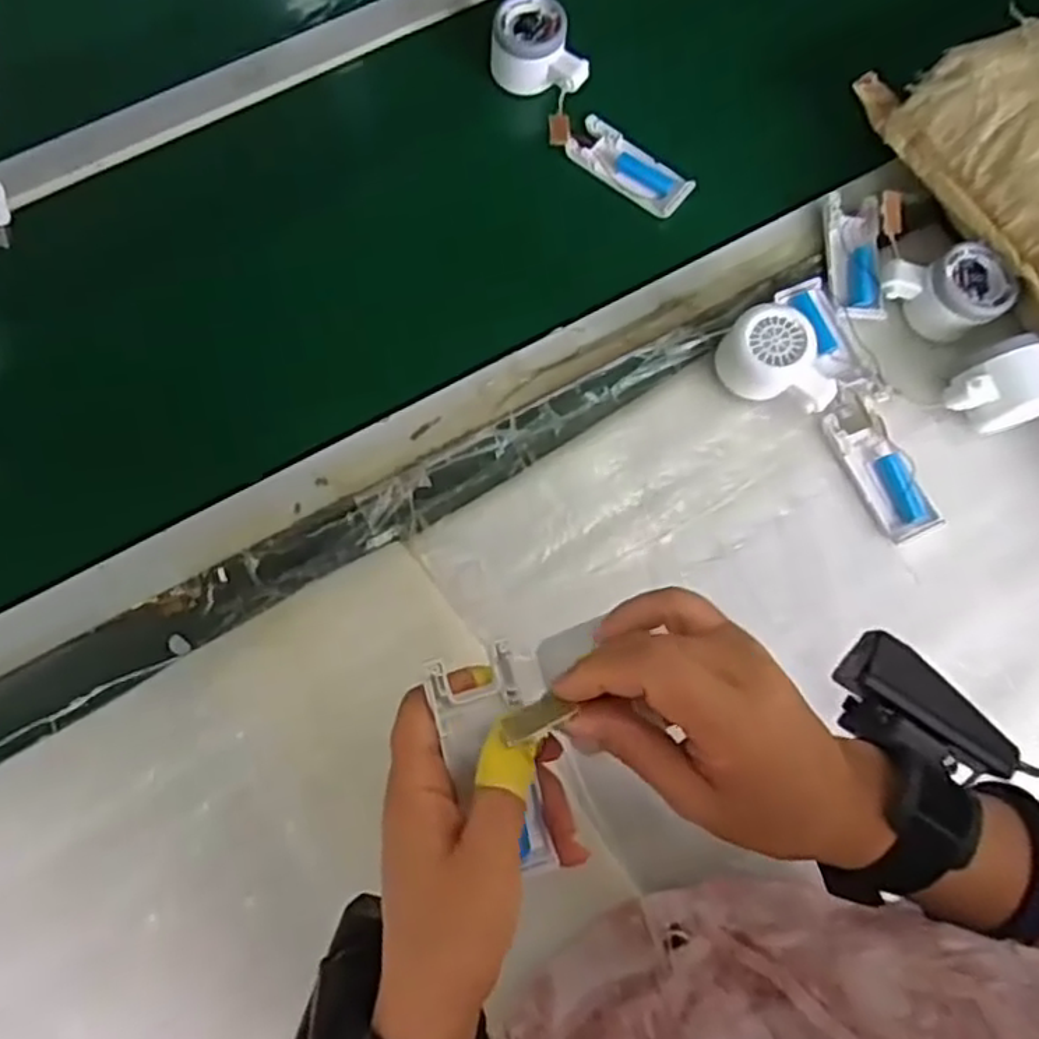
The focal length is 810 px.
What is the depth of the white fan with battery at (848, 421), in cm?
58.4
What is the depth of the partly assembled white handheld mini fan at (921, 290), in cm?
61.2
